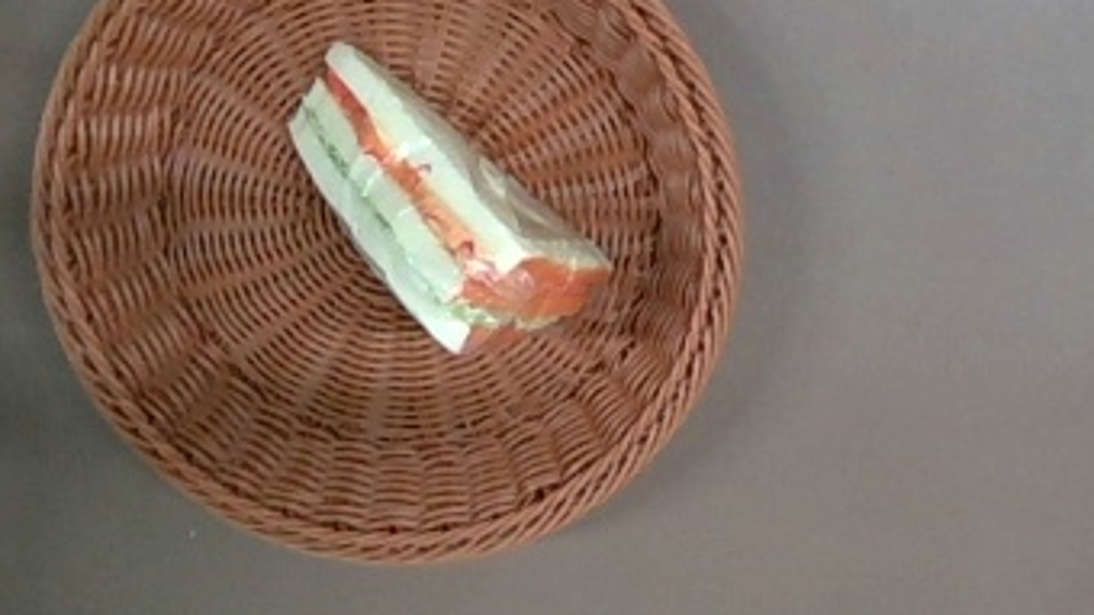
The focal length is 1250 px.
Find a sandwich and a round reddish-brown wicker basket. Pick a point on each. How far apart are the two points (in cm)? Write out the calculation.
Sandwich: at (452, 207), depth ≈ 50.0 cm
Round reddish-brown wicker basket: at (165, 265), depth ≈ 54.8 cm
Difference in the image plane ≈ 13.9 cm
Depth difference = 54.8 - 50.0 = 4.8 cm
Total distance = √(difference in the image plane² + depth difference²) = √(13.9² + 4.8²) = 14.7 cm
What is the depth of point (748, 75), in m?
0.574
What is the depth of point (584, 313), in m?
0.569
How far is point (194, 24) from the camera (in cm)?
52.2
